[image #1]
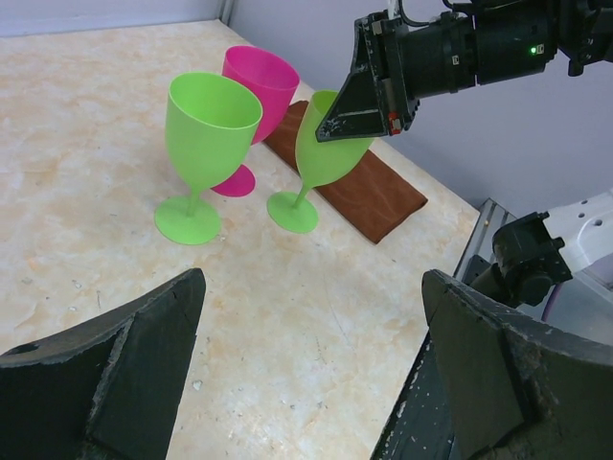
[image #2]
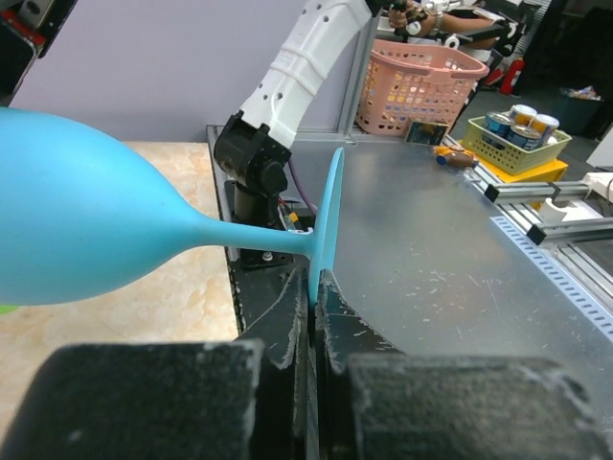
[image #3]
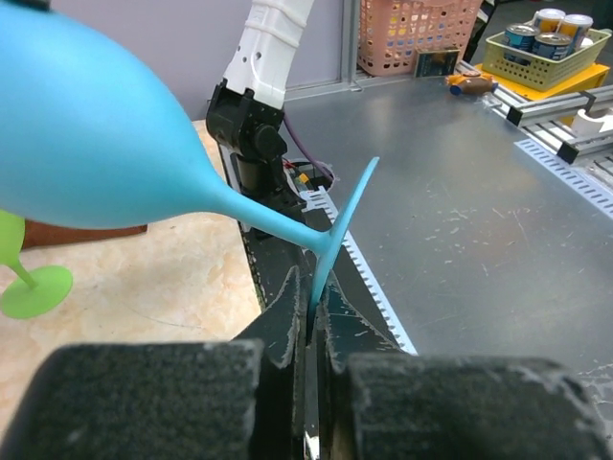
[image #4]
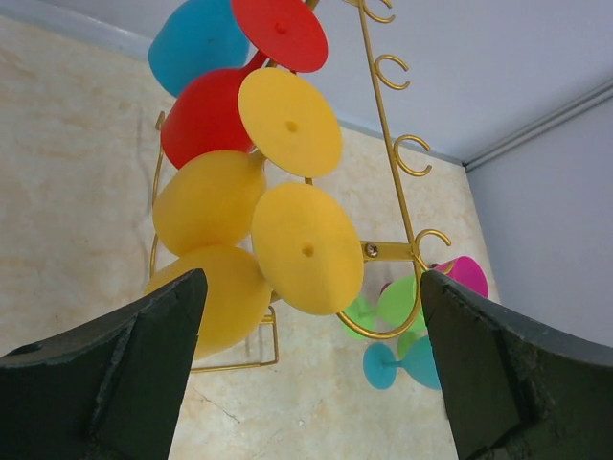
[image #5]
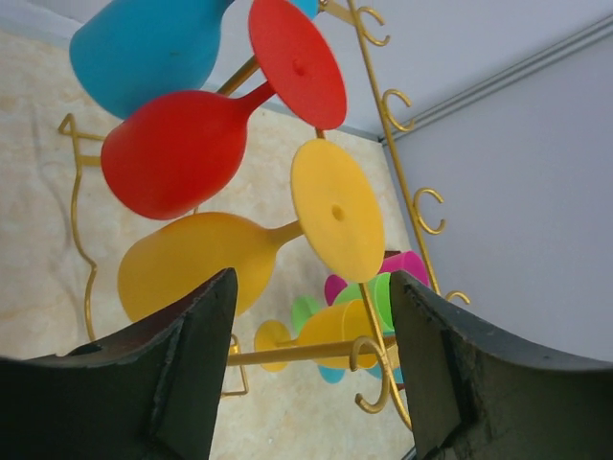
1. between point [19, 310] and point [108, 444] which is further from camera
point [19, 310]
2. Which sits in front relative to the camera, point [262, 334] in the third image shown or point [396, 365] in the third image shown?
point [396, 365] in the third image shown
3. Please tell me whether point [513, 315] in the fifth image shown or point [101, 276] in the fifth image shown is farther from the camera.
point [513, 315] in the fifth image shown
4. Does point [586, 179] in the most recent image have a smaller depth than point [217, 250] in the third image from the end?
no
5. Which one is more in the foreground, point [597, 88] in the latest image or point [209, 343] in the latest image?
point [209, 343] in the latest image
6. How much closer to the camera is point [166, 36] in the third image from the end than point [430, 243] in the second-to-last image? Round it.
7 inches
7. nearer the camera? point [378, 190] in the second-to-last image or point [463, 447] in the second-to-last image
point [463, 447] in the second-to-last image
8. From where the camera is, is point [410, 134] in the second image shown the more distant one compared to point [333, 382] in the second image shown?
yes
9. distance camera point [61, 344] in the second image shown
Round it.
about 14 inches
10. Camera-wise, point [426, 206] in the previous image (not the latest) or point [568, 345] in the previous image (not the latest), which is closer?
point [568, 345] in the previous image (not the latest)
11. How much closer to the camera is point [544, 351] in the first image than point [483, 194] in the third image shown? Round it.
18 inches
